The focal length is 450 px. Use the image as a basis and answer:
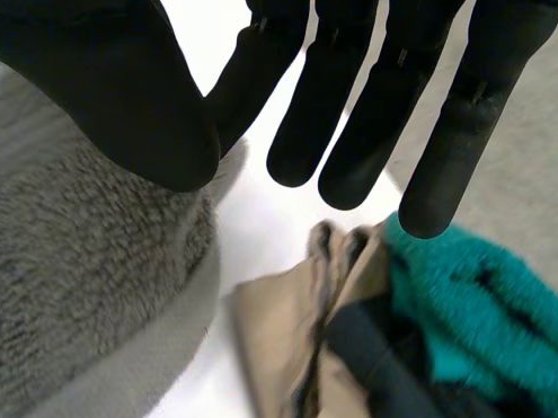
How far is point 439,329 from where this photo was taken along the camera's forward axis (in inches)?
8.45

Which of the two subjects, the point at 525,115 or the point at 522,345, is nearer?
the point at 522,345

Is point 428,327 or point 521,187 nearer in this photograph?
point 428,327

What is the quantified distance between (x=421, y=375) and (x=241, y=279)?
4.40 inches

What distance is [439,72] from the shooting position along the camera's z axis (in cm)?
55.7

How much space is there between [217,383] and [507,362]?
0.138 m

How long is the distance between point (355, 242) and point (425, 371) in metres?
0.121

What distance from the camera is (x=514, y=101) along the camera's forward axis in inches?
21.01

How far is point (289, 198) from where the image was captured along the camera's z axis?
0.362 meters

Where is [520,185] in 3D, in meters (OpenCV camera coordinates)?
(0.308, -0.030, 0.560)

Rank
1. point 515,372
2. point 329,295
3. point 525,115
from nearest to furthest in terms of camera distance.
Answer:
1. point 515,372
2. point 329,295
3. point 525,115

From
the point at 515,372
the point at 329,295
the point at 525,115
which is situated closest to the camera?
the point at 515,372

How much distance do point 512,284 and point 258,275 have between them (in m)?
0.143

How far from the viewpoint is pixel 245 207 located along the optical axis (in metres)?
0.308

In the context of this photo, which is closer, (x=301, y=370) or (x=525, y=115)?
(x=301, y=370)

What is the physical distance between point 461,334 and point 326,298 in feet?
0.282

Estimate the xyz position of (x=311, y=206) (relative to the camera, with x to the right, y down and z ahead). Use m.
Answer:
(0.028, -0.002, 0.385)

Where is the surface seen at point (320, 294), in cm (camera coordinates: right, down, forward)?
(2.5, 5.2, 26.7)

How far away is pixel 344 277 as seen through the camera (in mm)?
294

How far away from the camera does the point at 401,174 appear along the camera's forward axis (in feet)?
2.018

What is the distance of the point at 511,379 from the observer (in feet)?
0.652

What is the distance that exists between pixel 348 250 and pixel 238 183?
0.304 ft

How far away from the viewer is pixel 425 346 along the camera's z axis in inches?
8.68
